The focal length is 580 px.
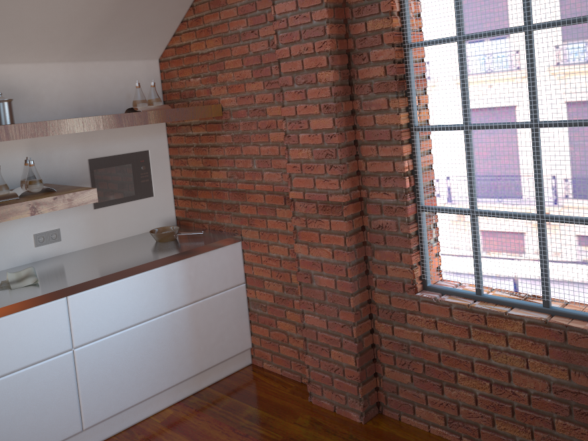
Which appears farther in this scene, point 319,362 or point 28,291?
point 319,362

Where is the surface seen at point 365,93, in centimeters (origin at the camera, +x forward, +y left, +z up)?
(289, -36, 64)

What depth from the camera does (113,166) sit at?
389 cm

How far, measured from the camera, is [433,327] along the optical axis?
293 centimetres

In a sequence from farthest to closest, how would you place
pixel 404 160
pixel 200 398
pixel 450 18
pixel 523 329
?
pixel 450 18, pixel 200 398, pixel 404 160, pixel 523 329

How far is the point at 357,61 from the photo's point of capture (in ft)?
9.43

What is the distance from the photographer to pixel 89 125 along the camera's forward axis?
304 cm

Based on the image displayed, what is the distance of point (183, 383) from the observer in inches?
142

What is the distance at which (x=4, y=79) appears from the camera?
10.9 ft

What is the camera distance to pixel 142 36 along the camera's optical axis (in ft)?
12.2

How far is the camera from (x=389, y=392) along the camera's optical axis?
3240 millimetres

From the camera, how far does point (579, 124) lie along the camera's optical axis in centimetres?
232

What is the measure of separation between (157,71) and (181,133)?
0.48 m

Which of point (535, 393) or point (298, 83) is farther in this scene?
point (298, 83)

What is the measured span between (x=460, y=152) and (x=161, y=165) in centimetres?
339

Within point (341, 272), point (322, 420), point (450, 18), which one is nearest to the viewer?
point (341, 272)

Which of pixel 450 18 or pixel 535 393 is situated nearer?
pixel 535 393

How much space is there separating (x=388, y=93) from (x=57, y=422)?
90.8 inches

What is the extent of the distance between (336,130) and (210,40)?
1255 millimetres

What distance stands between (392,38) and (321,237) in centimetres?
109

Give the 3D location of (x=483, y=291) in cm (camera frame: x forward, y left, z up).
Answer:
(282, -88, -32)

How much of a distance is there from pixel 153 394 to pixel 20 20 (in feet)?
7.26

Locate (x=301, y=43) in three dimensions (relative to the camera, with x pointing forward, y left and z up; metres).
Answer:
(2.94, -0.04, 0.91)
